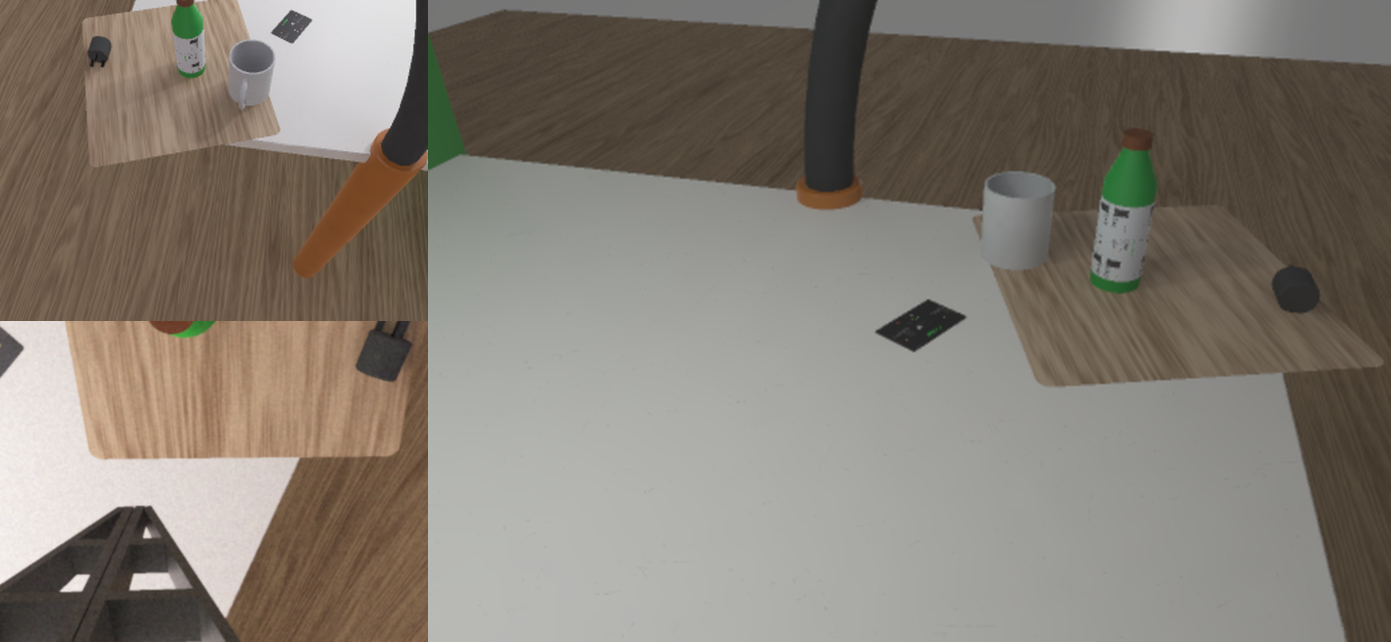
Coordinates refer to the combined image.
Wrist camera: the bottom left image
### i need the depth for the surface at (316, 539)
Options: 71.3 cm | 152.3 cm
152.3 cm

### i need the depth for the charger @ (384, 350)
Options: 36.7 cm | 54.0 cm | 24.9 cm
36.7 cm

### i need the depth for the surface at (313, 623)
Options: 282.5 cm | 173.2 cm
173.2 cm

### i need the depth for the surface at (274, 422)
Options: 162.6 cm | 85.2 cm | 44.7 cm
44.7 cm

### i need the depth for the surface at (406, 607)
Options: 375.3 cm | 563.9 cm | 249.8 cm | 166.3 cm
166.3 cm

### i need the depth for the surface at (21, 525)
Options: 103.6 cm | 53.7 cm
53.7 cm

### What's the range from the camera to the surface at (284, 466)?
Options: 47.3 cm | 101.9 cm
47.3 cm

